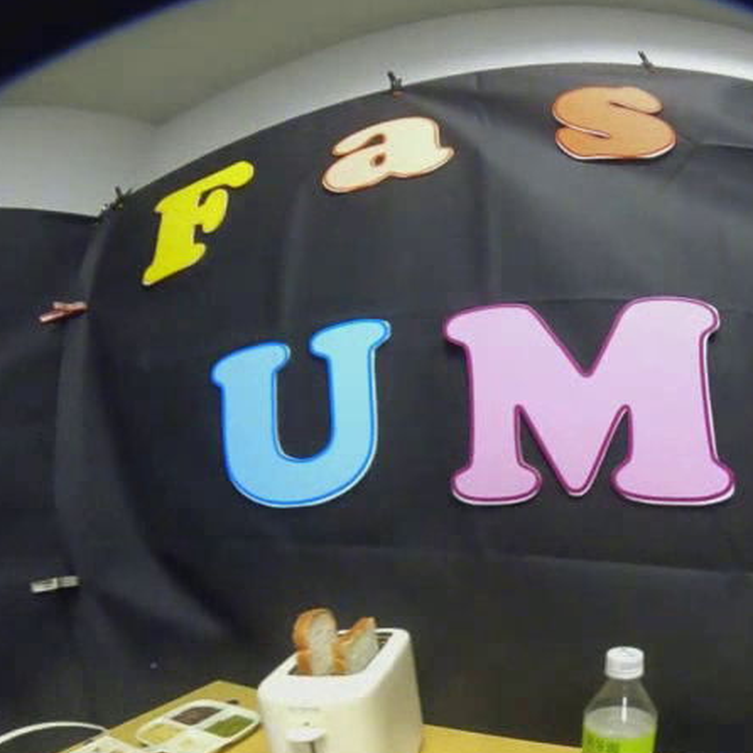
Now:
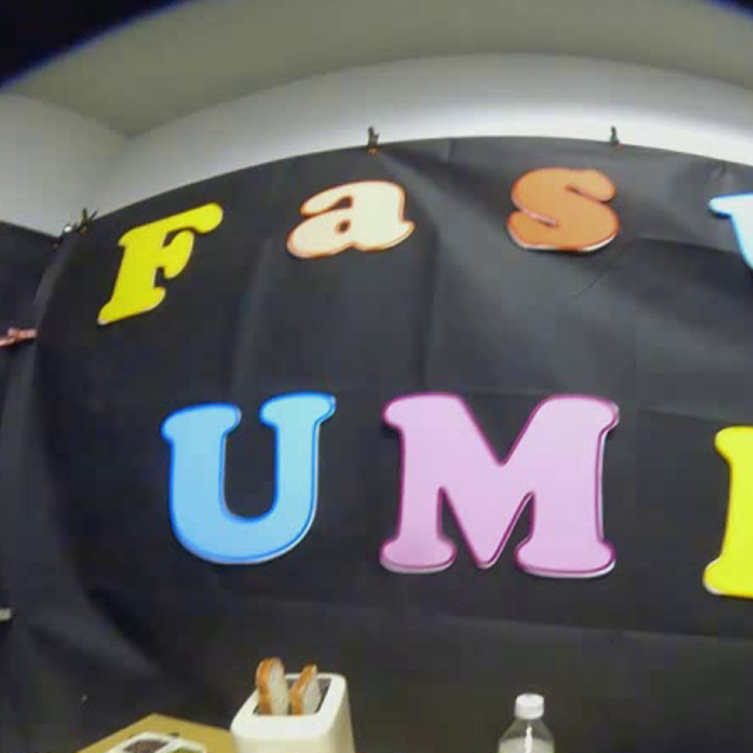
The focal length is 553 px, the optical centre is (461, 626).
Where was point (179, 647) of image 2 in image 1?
[248, 606]
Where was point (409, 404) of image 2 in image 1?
[473, 318]
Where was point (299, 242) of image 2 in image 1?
[334, 179]
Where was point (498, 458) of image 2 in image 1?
[582, 369]
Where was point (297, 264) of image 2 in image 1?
[335, 199]
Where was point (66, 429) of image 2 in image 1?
[121, 391]
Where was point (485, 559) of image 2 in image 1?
[577, 486]
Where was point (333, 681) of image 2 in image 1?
[394, 636]
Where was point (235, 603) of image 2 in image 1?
[301, 554]
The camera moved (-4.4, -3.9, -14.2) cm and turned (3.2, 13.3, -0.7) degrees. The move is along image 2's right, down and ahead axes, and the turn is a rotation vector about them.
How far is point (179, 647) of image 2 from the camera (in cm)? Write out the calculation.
In image 1: (248, 606)
Lens distortion: too large to triangulate
Depth by eye ~ 90.3 cm
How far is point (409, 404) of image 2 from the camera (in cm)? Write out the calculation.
In image 1: (473, 318)
Lens distortion: too large to triangulate
Depth by eye ~ 76.3 cm
